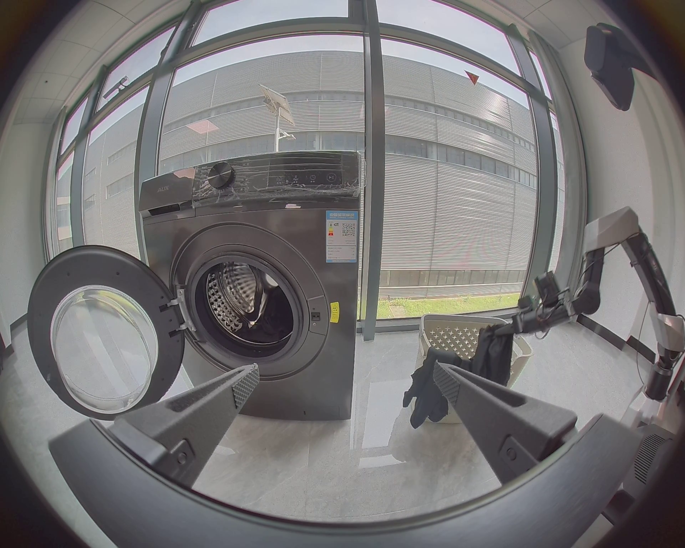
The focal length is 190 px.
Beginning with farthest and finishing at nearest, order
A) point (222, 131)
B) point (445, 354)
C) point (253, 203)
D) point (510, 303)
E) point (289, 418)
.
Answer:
point (510, 303) → point (222, 131) → point (289, 418) → point (445, 354) → point (253, 203)

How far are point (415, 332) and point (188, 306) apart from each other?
1.184 metres

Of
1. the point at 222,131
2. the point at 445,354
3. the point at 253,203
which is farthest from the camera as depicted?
the point at 222,131

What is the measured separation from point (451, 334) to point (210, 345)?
0.854 meters

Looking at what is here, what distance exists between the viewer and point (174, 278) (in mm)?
393

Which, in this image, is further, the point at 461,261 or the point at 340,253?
the point at 461,261

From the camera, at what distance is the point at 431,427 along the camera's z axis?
0.517 metres

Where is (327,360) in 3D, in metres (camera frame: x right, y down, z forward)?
(-0.040, 0.237, 0.476)

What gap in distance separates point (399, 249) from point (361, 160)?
2.467ft

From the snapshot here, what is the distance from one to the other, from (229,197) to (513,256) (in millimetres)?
1745

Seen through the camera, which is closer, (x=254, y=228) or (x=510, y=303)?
(x=254, y=228)

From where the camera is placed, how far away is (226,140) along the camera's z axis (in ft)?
2.659

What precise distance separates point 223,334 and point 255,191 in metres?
0.438

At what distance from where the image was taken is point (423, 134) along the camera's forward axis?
0.832m

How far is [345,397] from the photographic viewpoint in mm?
528

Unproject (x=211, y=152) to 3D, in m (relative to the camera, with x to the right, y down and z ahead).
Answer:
(-0.769, -0.713, 0.821)

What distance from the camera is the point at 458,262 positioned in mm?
1089

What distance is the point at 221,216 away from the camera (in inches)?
13.88

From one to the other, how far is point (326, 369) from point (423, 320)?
0.382m

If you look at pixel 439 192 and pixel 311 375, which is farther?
pixel 439 192

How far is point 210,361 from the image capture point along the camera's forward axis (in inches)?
18.37

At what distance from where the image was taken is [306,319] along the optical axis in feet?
1.461

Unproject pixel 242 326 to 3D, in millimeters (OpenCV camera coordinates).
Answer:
(-331, 175, 556)
